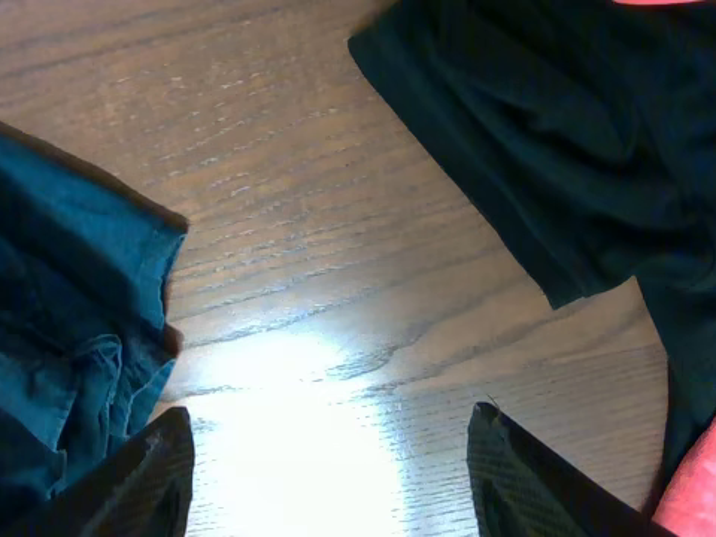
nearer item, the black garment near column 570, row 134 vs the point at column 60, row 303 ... black garment near column 570, row 134
